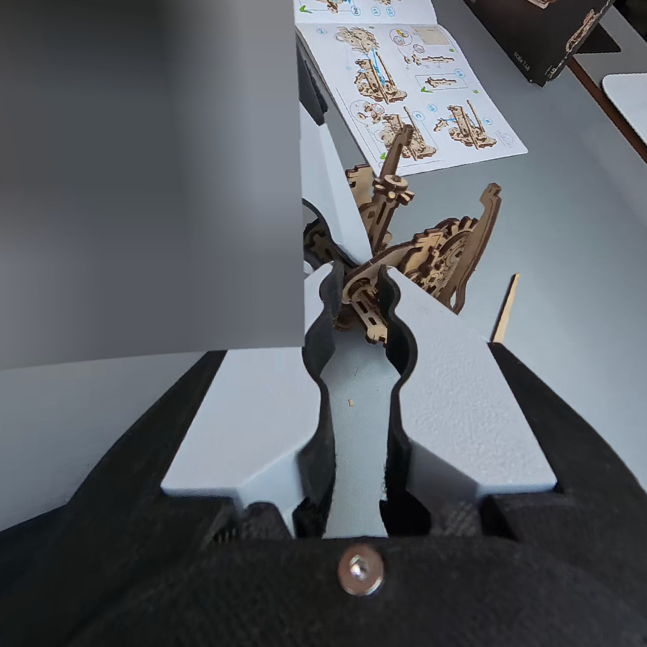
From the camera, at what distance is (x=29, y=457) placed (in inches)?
6.31

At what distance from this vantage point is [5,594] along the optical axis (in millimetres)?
130

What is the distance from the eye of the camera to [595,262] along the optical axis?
0.836 ft

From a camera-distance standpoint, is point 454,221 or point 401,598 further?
point 454,221

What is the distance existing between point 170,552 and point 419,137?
0.28m

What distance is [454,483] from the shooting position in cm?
6.5

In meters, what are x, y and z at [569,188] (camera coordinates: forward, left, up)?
(0.278, -0.195, 0.107)

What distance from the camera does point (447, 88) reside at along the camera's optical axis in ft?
0.96

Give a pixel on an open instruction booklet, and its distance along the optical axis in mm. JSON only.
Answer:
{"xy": [404, 77], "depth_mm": 285}

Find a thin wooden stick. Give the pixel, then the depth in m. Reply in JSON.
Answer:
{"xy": [504, 307], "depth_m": 0.222}

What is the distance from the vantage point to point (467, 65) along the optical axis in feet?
1.01

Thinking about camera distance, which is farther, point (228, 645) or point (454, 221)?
point (454, 221)

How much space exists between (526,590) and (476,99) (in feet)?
1.14

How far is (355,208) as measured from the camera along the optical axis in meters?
0.15

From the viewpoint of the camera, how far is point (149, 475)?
0.07 meters

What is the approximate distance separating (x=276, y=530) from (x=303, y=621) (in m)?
0.01

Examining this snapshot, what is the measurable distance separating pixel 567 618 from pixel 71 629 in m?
0.06

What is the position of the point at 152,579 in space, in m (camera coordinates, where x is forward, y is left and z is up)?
(0.055, 0.021, -0.032)
